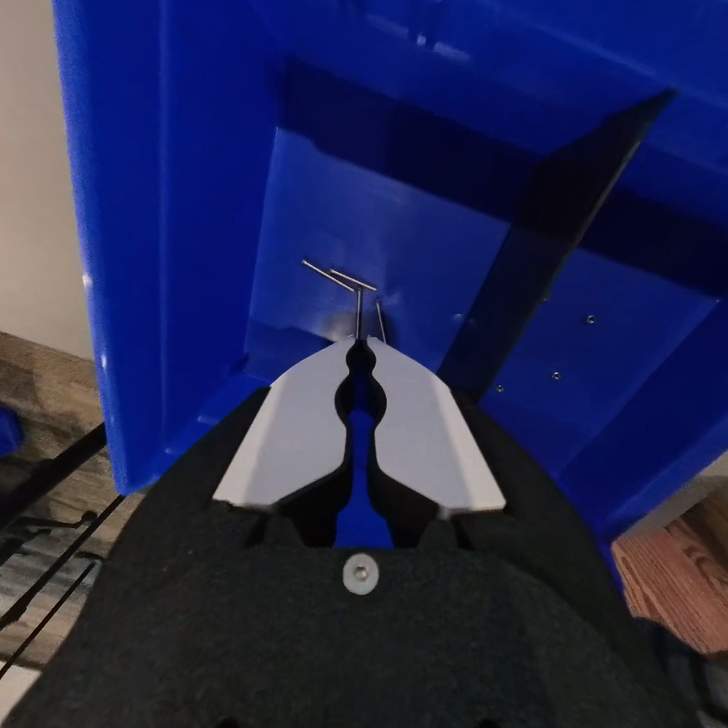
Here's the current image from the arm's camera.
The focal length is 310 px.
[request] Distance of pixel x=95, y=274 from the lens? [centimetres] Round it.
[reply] approx. 10 centimetres
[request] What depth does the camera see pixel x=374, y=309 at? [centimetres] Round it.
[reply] approx. 20 centimetres
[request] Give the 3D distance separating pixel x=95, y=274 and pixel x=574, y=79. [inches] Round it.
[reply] approx. 6 inches
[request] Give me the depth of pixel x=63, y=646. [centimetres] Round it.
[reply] approx. 5 centimetres
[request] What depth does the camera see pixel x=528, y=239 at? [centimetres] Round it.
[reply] approx. 14 centimetres
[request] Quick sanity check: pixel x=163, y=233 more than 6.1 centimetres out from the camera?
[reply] yep
